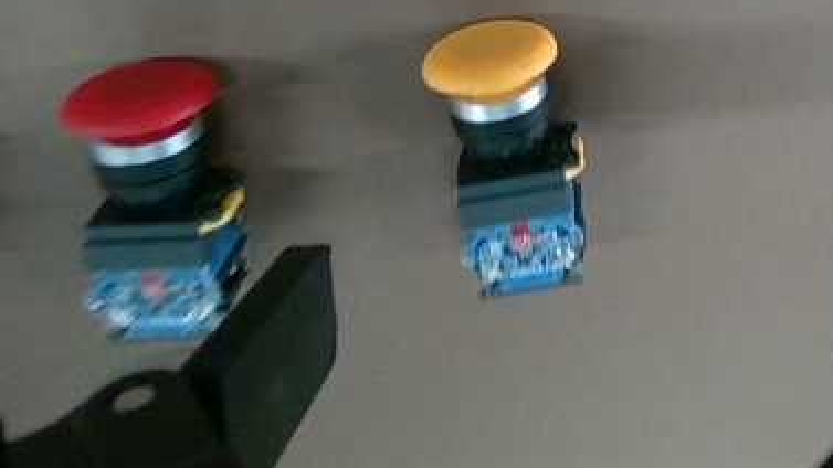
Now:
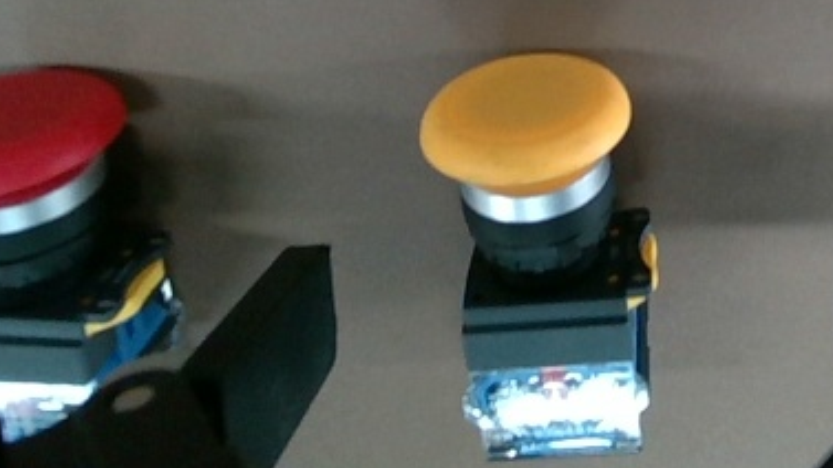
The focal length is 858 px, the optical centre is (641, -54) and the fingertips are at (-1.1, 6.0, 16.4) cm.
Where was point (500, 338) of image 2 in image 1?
[483, 205]
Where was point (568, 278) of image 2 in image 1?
[525, 160]
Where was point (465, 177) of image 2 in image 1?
[453, 92]
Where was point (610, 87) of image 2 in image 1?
[543, 34]
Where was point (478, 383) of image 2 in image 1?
[470, 240]
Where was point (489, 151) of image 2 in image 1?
[468, 74]
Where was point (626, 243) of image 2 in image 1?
[562, 142]
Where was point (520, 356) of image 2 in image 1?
[497, 217]
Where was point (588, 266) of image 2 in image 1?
[538, 153]
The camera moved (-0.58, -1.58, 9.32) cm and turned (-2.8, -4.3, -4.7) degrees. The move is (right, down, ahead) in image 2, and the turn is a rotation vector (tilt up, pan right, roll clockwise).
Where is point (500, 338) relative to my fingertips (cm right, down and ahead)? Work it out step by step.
In image 1: (483, 205)
Lens distortion: small
Without the rotation = (483, 205) rotated by (2.8, 4.3, 4.7) degrees = (532, 146)
Shift in y = 146 - 338 = -192 px
Pixels from centre = 146 - (-54) = 200 px
Depth = (focal length * move down - pixels from centre * move ahead) / shift = (858 * (-1.58) - 200 * 9.32) / (-192) = (-1355.64 - 1864) / (-192) = -3219.64 / (-192) = 16.8 cm
Right of the camera = (x - centre x) * depth / focal length = (500 - 641) * 16.8 / 858 = -2.8 cm
Down from the camera = (y - centre y) * depth / focal length = (338 - (-54)) * 16.8 / 858 = 7.7 cm
Offset = (right, down, depth) - fingertips = (-2.8, 7.7, 16.8) - (-1.1, 6.0, 16.4) = (-1.7, 1.7, 0.4) cm
Between the fingers? no
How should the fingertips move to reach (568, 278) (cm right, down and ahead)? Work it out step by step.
In image 1: (525, 160)
Lens distortion: small
Without the rotation = (525, 160) rotated by (2.8, 4.3, 4.7) degrees = (576, 107)
Shift in y = 107 - 278 = -171 px
Pixels from centre = 107 - (-54) = 161 px
Depth = (focal length * move down - pixels from centre * move ahead) / shift = (858 * (-1.58) - 161 * 9.32) / (-171) = (-1355.64 - 1500.52) / (-171) = -2856.16 / (-171) = 16.7 cm
Right of the camera = (x - centre x) * depth / focal length = (568 - 641) * 16.7 / 858 = -1.4 cm
Down from the camera = (y - centre y) * depth / focal length = (278 - (-54)) * 16.7 / 858 = 6.5 cm
Offset = (right, down, depth) - fingertips = (-1.4, 6.5, 16.7) - (-1.1, 6.0, 16.4) = (-0.3, 0.5, 0.3) cm
Between the fingers? yes
